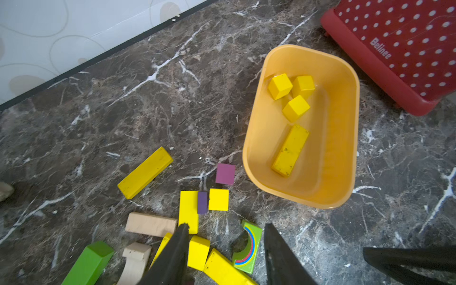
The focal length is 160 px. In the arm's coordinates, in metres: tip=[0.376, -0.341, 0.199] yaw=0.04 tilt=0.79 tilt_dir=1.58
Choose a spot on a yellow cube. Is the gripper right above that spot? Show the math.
Yellow cube: pixel (198, 252)
Where the gripper would land: (223, 211)
Gap right in the picture: about -0.034 m
Gap up in the picture: about -0.051 m
Picture right, in the arm's axes = (cos(yaw), sin(yaw)) = (cos(0.04), sin(0.04)) = (0.999, 0.040)
Picture up, in the arm's axes = (-sin(yaw), cos(yaw)) = (-0.040, 0.999)
Move = gap right * picture right + gap up * picture up = -0.034 * (0.999, 0.040) + (-0.051) * (-0.040, 0.999) = (-0.032, -0.052) m
New position = tip + move = (0.376, -0.341) + (-0.032, -0.052) = (0.344, -0.393) m
Length of the move = sqrt((-0.032)^2 + (-0.052)^2) = 0.061 m
Lined up (within 0.02 m)? 0.061 >= 0.02, so no
